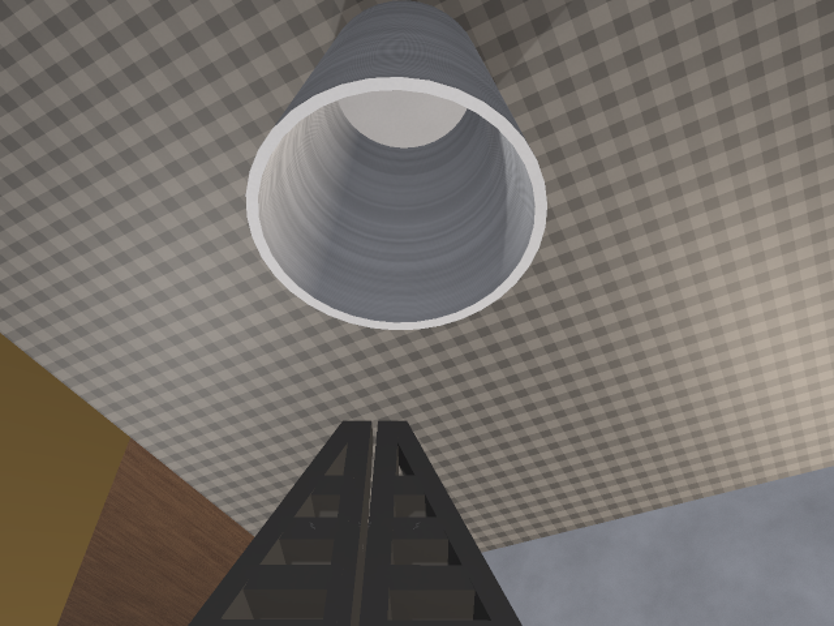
The off-center distance of the spot at 38,14 from the gripper centerline is 12 cm left.
Measured from the fingertips, the cup located at 398,178 is 14 cm away.
From the fingertips, the distance to the spot at 682,450 comes to 31 cm.
In the left-right direction, the spot at 635,200 is displaced from the claw by 9 cm right.
The spot at 38,14 lies ahead of the gripper tips, along the gripper axis, by 16 cm.
Counting only the direction the gripper points, the spot at 635,200 is ahead of the jaw tips by 16 cm.
